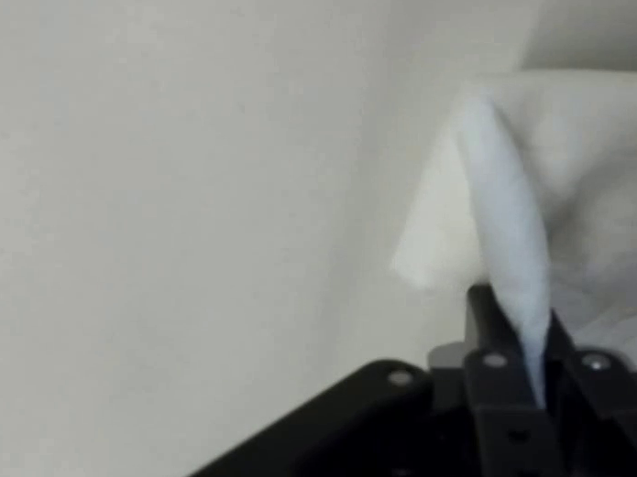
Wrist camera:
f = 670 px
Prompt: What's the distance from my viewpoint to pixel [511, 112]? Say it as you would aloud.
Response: Sixteen centimetres.

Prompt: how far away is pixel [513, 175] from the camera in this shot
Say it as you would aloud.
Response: Fifteen centimetres.

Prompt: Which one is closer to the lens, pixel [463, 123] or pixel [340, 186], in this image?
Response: Pixel [463, 123].

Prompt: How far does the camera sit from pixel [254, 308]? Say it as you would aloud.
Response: Twenty-two centimetres.

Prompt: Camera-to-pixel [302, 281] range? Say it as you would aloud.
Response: Twenty-two centimetres.

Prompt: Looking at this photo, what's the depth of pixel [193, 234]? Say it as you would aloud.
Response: Twenty-one centimetres.

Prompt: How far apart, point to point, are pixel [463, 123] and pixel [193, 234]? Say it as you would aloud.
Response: Nine centimetres.

